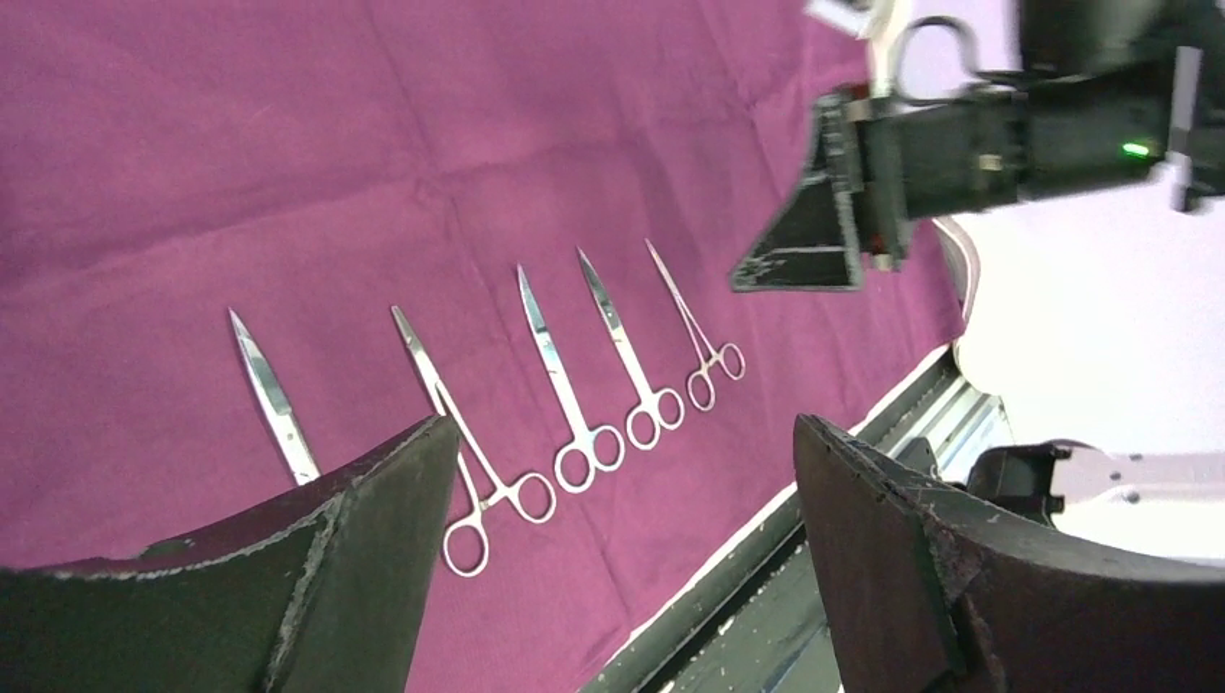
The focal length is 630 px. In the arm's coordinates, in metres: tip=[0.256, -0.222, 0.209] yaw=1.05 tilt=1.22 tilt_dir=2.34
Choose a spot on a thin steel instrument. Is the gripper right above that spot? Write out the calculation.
Thin steel instrument: at (507, 491)
Going straight down, the gripper lands at: (374, 467)
Offset right in the image ≈ 0.071 m
Offset up in the image ≈ -0.010 m
Image right, in the arm's axes = (cos(yaw), sin(yaw)) = (cos(1.05), sin(1.05)) = (0.498, 0.867)
Image up, in the arm's axes = (-sin(yaw), cos(yaw)) = (-0.867, 0.498)
Move = offset right · image right + offset up · image up = 0.071 · (0.498, 0.867) + (-0.010) · (-0.867, 0.498) = (0.044, 0.057) m
New position = tip + move = (0.256, -0.222) + (0.044, 0.057) = (0.300, -0.165) m
Distance to move = √(0.044² + 0.057²) = 0.072 m
Lined up (within 0.02 m)? 0.072 ≥ 0.02, so no
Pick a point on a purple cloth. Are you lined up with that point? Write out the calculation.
Purple cloth: at (304, 162)
Going straight down, the gripper lands at: (374, 467)
Offset right in the image ≈ -0.050 m
Offset up in the image ≈ 0.141 m
Image right, in the arm's axes = (cos(yaw), sin(yaw)) = (cos(1.05), sin(1.05)) = (0.498, 0.867)
Image up, in the arm's axes = (-sin(yaw), cos(yaw)) = (-0.867, 0.498)
Move = offset right · image right + offset up · image up = -0.050 · (0.498, 0.867) + 0.141 · (-0.867, 0.498) = (-0.147, 0.027) m
New position = tip + move = (0.256, -0.222) + (-0.147, 0.027) = (0.109, -0.195) m
Distance to move = √((-0.147)² + 0.027²) = 0.149 m
Lined up (within 0.02 m)? 0.149 ≥ 0.02, so no
